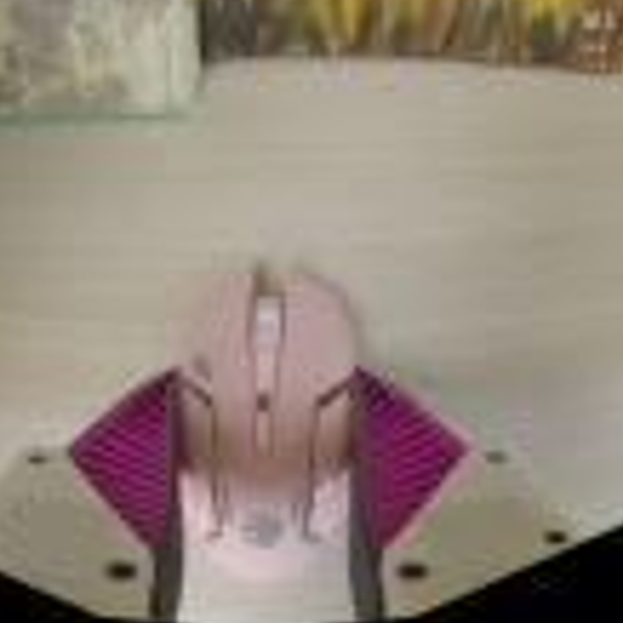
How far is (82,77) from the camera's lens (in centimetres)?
24.4

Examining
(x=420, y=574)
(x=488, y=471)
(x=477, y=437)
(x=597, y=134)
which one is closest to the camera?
(x=420, y=574)

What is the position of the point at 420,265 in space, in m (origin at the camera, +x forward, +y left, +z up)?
(0.237, -0.052, 0.020)

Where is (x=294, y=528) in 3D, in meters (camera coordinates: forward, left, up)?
(0.149, 0.004, -0.071)

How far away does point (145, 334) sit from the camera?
0.21 meters

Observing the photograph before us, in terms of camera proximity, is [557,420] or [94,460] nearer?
[94,460]

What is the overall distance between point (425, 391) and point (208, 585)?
0.12 meters

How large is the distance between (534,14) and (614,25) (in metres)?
0.08

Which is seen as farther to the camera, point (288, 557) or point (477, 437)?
point (477, 437)

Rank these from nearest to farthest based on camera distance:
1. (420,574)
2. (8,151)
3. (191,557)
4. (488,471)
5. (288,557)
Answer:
(420,574) → (488,471) → (288,557) → (191,557) → (8,151)

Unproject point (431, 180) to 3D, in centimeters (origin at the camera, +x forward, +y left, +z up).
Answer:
(26.0, -6.6, 6.9)

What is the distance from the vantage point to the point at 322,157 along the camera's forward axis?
0.865ft

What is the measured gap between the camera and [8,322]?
0.684ft

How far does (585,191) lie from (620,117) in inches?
3.82

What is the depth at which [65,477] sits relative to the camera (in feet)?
0.32

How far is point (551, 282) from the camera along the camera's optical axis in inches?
9.27

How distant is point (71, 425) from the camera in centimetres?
19.2

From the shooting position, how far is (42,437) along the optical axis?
0.19 meters

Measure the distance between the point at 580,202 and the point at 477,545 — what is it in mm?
239

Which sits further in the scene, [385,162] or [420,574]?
[385,162]

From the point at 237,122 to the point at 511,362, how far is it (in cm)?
19.8

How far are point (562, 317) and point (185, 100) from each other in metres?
0.24

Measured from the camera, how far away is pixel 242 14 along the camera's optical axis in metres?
0.26
